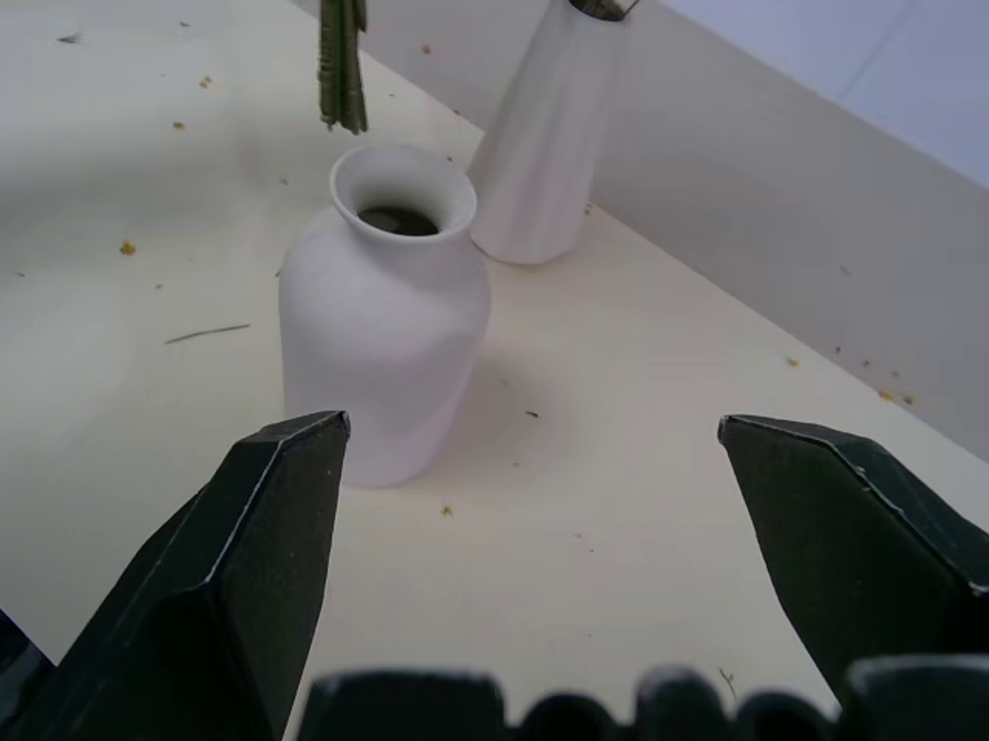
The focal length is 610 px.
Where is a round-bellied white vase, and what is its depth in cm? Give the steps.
Position in the image: (387, 331)
Endpoints: (280, 314), (489, 314)
Size in pixels = 489 - 280 = 209 px
True size ≈ 7.4 cm
Depth = focal length × true size / size in pixels = 610 × 7.4 / 209 = 21.6 cm
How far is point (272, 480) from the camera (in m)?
0.072
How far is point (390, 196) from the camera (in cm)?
21.5
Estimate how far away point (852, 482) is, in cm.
7.2
